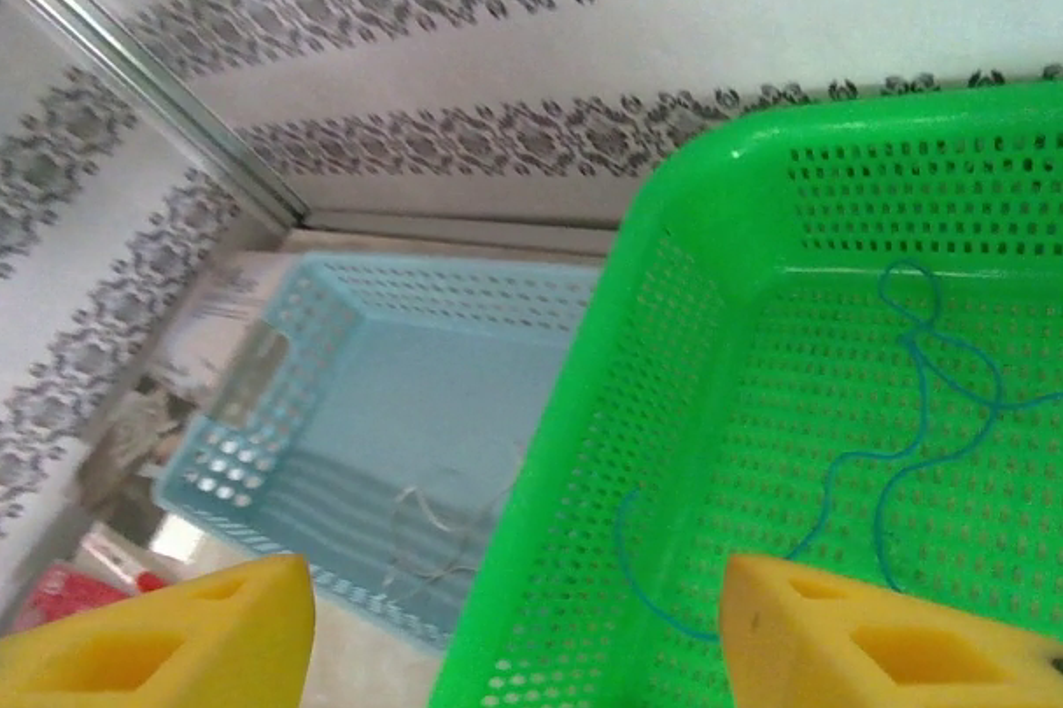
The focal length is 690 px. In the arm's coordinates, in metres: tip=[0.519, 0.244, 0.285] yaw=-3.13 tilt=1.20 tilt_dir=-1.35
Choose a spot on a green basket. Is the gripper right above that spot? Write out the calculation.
Green basket: at (736, 358)
Going straight down, the gripper lands: below the image
Offset right in the image ≈ 0.007 m
Offset up in the image ≈ 0.203 m
Image right, in the arm's axes = (cos(yaw), sin(yaw)) = (cos(-3.13), sin(-3.13)) = (-1.000, -0.012)
Image up, in the arm's axes = (-sin(yaw), cos(yaw)) = (0.012, -1.000)
Move = offset right × image right + offset up × image up = 0.007 × (-1.000, -0.012) + 0.203 × (0.012, -1.000) = (-0.005, -0.203) m
Target = tip + move = (0.519, 0.244) + (-0.005, -0.203) = (0.514, 0.041) m
Length of the move = √((-0.005)² + (-0.203)²) = 0.203 m
Lined up (within 0.02 m)? 0.203 ≥ 0.02, so no
